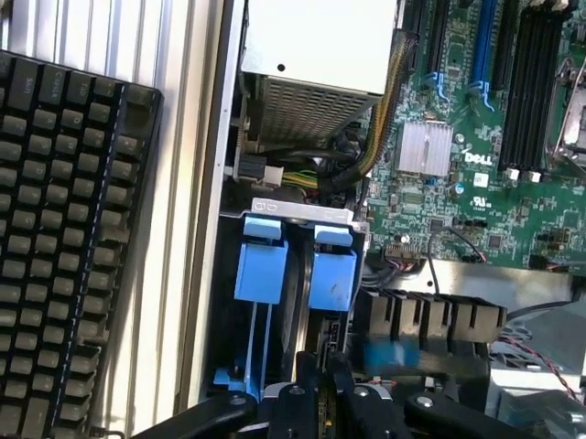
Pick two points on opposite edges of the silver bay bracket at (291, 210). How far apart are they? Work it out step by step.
Physical span ≈ 4.7 cm
Edges: (252, 205), (352, 218)
Apparent span = √((352 − 252)² + (218 − 205)²) = 101 px
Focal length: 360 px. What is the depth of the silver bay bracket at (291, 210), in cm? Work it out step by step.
Distance from the camera = focal length × physical span ÷ apparent span = 360 × 4.7 ÷ 101 = 16.8 cm
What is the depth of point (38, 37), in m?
0.294
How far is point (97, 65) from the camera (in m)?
0.301
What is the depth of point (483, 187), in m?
0.323
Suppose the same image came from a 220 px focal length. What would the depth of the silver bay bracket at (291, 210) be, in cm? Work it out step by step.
Distance from the camera = focal length × physical span ÷ apparent span = 220 × 4.7 ÷ 101 = 10.2 cm
